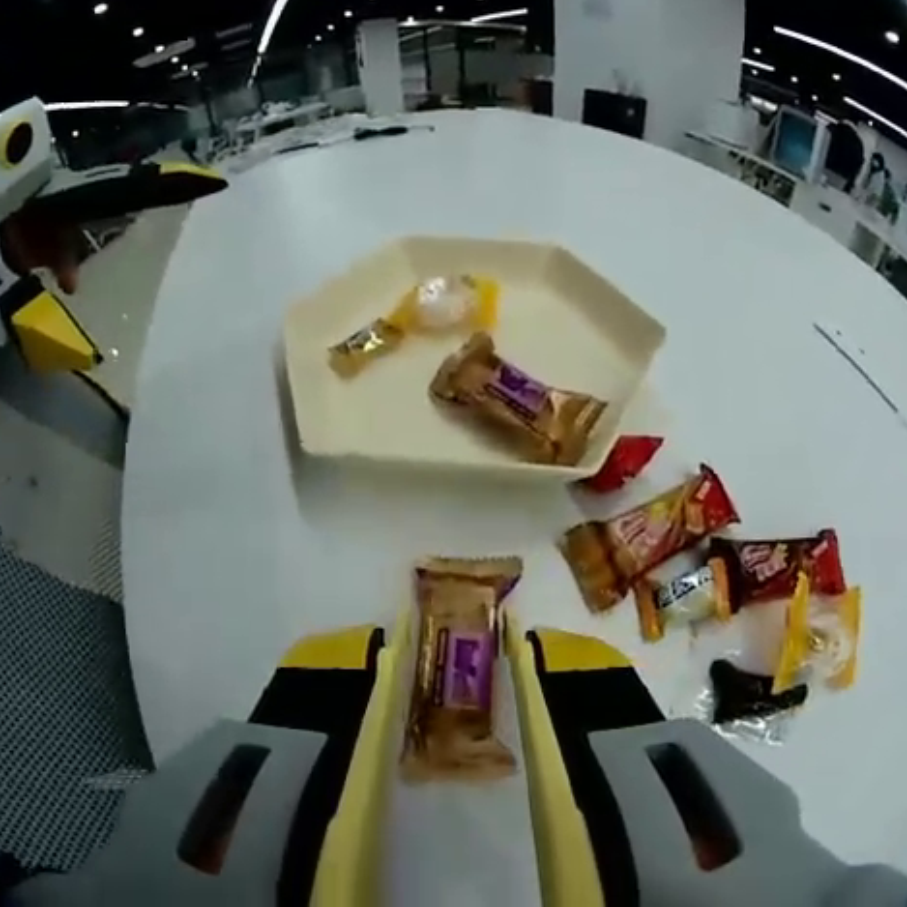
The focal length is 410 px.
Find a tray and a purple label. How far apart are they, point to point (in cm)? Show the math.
Tray: pixel (567, 325), depth: about 24.5 cm
Purple label: pixel (511, 385), depth: about 18.2 cm
Offset across the image: about 6.8 cm
Depth offset = 24.5 - 18.2 = 6.3 cm
Distance = sqrt(offset across the image^2 + depth offset^2) = sqrt(6.8^2 + 6.3^2) = 9.3 cm
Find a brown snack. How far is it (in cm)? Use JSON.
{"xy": [459, 592], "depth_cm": 13.5}
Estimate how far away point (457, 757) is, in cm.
10.5
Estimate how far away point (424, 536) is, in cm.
17.1
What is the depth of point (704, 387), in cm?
22.0
